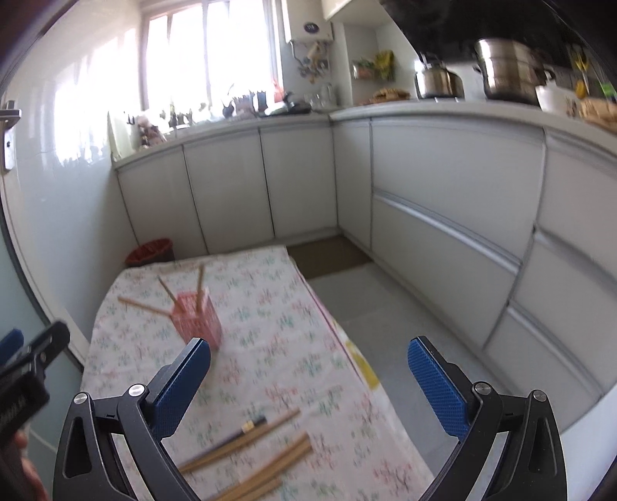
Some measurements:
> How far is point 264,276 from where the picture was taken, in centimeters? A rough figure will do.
64
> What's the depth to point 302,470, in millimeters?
231
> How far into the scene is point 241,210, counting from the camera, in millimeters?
1220
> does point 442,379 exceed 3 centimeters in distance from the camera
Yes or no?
yes
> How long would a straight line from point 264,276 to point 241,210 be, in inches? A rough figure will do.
28
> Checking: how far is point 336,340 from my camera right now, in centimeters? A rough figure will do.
43
